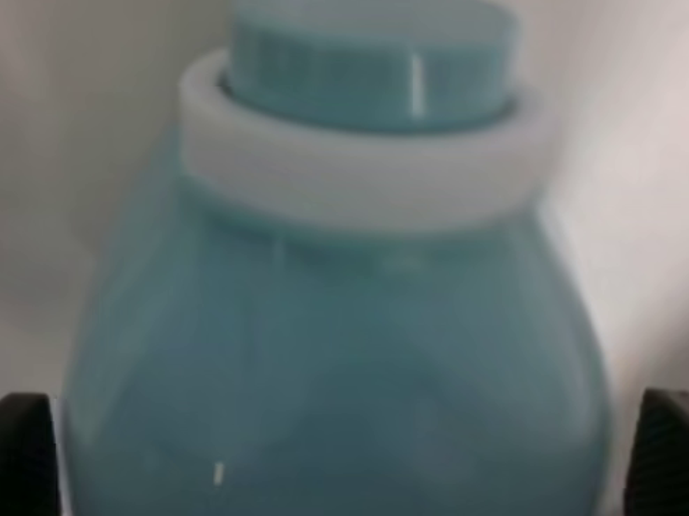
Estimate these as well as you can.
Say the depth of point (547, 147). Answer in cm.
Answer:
14.1 cm.
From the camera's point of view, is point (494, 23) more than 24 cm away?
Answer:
No.
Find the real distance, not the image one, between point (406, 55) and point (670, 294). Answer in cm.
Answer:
6.5 cm.
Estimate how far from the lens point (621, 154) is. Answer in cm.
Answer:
14.0 cm.
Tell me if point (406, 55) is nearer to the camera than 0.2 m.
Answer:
Yes.
